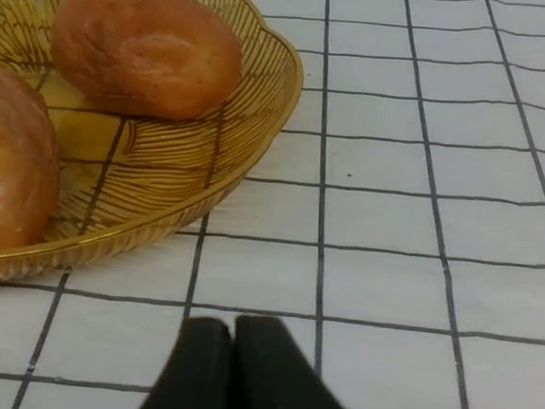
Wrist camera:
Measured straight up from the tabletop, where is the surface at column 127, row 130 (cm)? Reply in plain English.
Measured up from the tabletop, the surface at column 127, row 130 is at 0.0 centimetres.
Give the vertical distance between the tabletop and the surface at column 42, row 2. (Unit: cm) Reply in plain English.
Measured up from the tabletop, the surface at column 42, row 2 is at 2.3 centimetres.
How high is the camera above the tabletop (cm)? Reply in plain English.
The lens's height over the tabletop is 23.5 centimetres.
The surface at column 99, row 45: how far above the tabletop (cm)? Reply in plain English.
The surface at column 99, row 45 is 4.5 centimetres above the tabletop.
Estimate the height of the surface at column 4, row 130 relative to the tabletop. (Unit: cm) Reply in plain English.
Relative to the tabletop, the height of the surface at column 4, row 130 is 6.2 centimetres.
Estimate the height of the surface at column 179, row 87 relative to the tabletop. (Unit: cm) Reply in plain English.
Measured up from the tabletop, the surface at column 179, row 87 is at 3.3 centimetres.
